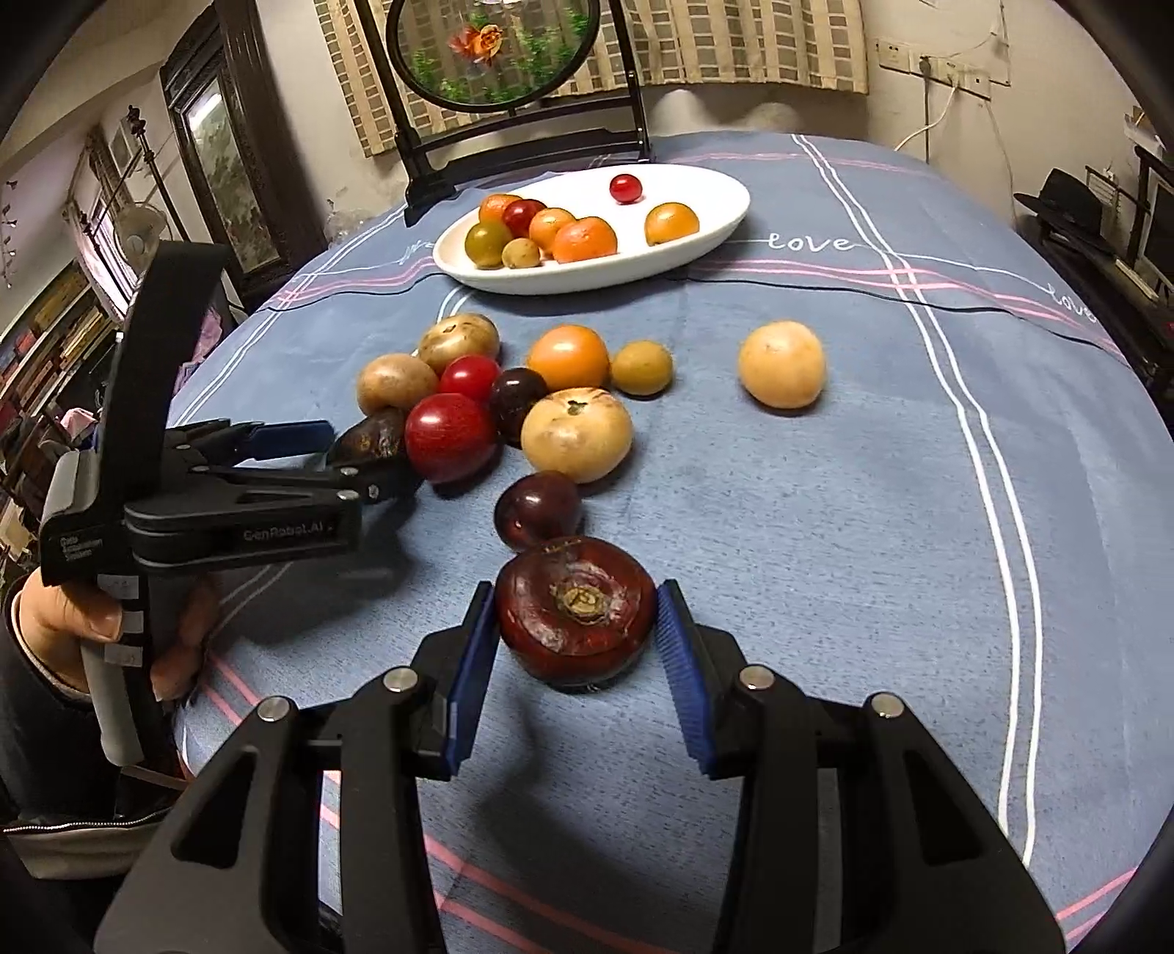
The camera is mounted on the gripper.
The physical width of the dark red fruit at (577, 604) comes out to 4.0 cm.
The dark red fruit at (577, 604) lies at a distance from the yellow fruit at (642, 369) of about 11.6 cm.
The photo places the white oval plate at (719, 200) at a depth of 30.8 cm.
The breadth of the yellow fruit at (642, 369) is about 2.8 cm.
